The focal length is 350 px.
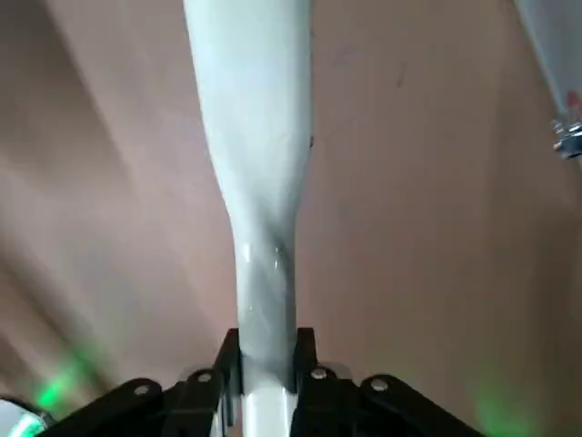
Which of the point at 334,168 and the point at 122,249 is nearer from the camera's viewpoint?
the point at 334,168

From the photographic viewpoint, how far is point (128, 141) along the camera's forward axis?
41.4 cm

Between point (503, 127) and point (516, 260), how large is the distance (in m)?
0.153

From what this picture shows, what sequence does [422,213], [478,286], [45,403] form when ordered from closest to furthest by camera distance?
[422,213] < [478,286] < [45,403]

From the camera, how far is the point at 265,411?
0.138 metres

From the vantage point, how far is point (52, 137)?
43.7 cm

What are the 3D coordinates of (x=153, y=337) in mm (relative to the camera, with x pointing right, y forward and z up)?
(-242, 611, -205)

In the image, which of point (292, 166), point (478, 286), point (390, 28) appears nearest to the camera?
point (292, 166)

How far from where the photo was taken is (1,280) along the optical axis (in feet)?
2.076

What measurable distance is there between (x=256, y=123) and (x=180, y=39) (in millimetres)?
280

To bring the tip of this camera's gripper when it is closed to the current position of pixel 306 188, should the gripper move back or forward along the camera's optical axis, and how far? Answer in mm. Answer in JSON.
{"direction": "forward", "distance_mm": 236}

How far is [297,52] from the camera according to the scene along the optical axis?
0.376ft

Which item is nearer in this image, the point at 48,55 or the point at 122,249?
the point at 48,55

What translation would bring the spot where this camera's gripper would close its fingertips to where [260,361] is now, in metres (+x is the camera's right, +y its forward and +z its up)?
(-0.003, -0.023, 0.001)

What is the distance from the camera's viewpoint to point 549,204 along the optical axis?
339 millimetres

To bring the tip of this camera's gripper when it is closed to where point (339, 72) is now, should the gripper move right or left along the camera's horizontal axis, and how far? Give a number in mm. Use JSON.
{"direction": "right", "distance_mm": 52}

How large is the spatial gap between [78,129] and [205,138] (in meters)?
0.166

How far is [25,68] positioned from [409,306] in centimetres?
53.2

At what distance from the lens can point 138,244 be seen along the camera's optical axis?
19.68 inches

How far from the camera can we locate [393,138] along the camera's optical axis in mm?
341

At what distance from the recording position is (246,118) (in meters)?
0.118

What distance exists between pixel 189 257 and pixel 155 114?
0.646ft

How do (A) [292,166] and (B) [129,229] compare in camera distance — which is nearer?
(A) [292,166]

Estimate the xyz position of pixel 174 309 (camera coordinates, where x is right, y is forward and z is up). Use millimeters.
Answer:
(-187, 556, -141)

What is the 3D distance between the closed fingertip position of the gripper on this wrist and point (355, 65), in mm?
259

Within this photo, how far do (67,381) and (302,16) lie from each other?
3.092 ft

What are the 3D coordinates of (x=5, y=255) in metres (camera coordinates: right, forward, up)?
(-0.484, 0.589, -0.060)
